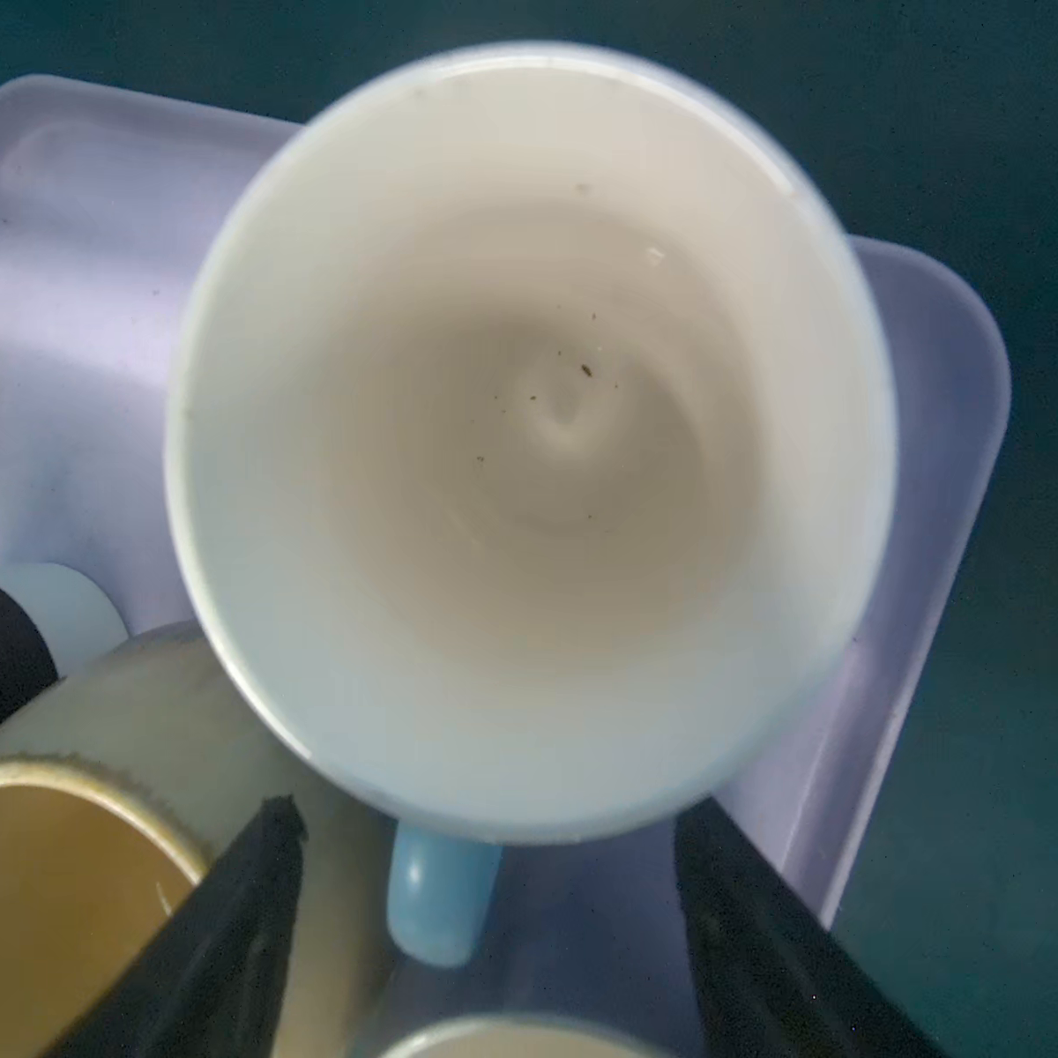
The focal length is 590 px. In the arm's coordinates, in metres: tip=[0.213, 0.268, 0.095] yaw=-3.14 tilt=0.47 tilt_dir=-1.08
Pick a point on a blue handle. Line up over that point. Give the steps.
Blue handle: at (441, 902)
Where the gripper would land: (468, 827)
Error right in the image ≈ -0.002 m
Error up in the image ≈ -0.006 m
Image right, in the arm's axes = (cos(yaw), sin(yaw)) = (cos(-3.14), sin(-3.14)) = (-1.000, -0.002)
Image up, in the arm's axes = (-sin(yaw), cos(yaw)) = (0.002, -1.000)
Move = error right × image right + error up × image up = -0.002 × (-1.000, -0.002) + (-0.006) × (0.002, -1.000) = (0.002, 0.006) m
New position = tip + move = (0.213, 0.268) + (0.002, 0.006) = (0.215, 0.274) m
Distance to move = √(0.002² + 0.006²) = 0.006 m
Already lined up (within 0.02 m)? 0.006 < 0.02, so yes
